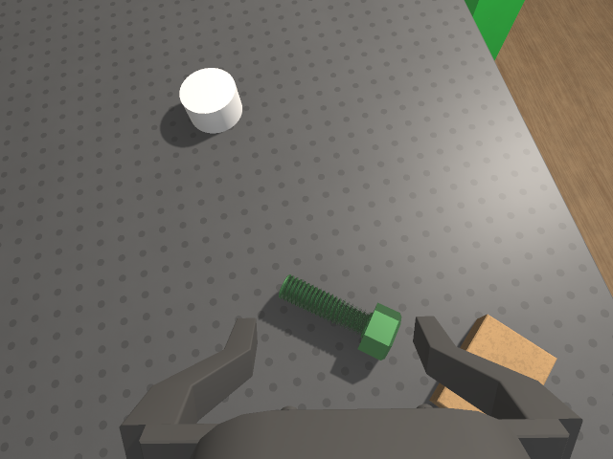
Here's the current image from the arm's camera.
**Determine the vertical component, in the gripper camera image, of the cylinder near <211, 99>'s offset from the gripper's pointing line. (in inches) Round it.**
Up: 3 inches

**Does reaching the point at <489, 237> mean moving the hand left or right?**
Right

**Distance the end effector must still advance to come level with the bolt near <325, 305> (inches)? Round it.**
About 4 inches

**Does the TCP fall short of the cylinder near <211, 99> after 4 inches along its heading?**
Yep

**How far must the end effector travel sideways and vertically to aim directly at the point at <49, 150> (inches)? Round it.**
Left: 10 inches / up: 1 inch

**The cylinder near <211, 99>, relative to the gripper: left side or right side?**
Left

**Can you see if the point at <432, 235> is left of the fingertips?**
Nope

